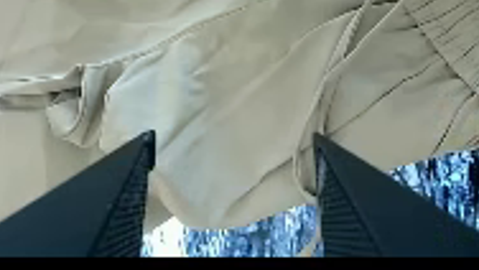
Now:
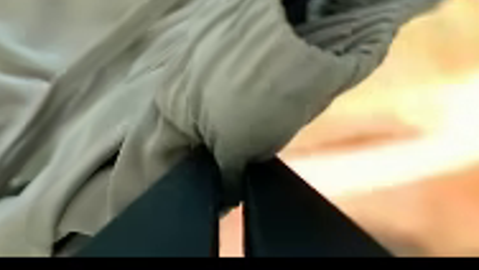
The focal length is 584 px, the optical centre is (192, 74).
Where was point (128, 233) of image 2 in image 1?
on the gripper
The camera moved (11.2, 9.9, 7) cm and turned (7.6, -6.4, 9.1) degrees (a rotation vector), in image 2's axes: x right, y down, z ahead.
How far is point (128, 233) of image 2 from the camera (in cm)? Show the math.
Match in image 1: it moves with the camera, so can't triangulate
Depth ≈ 11.0 cm
